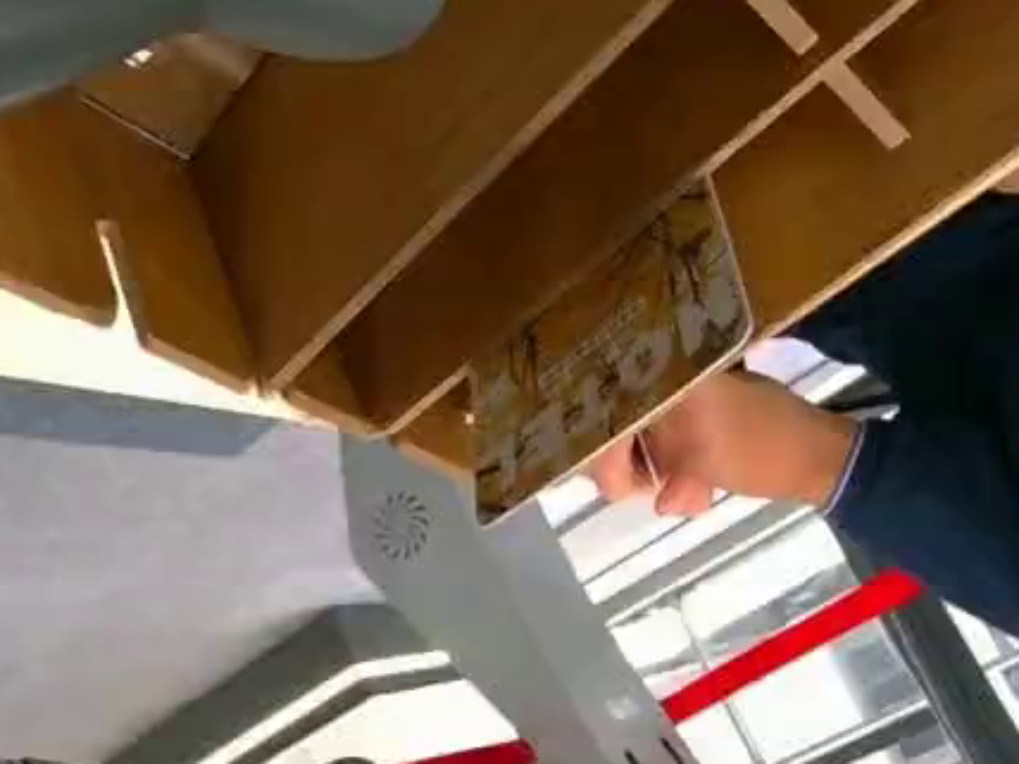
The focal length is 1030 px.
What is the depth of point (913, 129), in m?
0.159
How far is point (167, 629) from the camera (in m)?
2.604
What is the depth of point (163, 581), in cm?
234.6
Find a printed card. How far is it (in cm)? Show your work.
Position in the image: (610, 343)
Edge pixels: (474, 463), (729, 253)
Span in the image = sqrt((729 - 474)^2 + (463 - 253)^2) = 330 px
Actual span ≈ 5.1 cm
Distance from the camera = focal length * actual span / span in the image = 1030 * 5.1 / 330 = 15.9 cm
